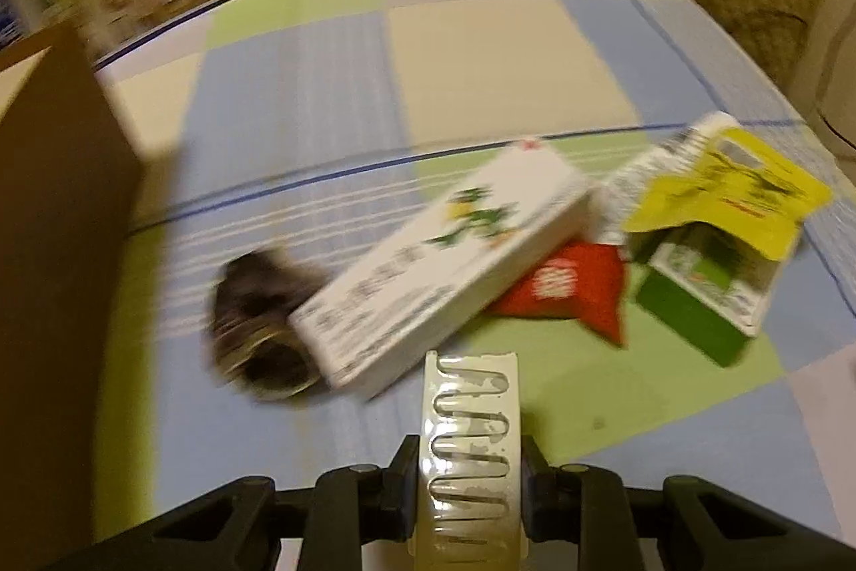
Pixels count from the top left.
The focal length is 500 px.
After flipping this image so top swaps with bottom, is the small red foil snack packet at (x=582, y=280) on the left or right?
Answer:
right
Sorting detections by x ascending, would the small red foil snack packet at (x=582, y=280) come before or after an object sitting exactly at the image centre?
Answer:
after
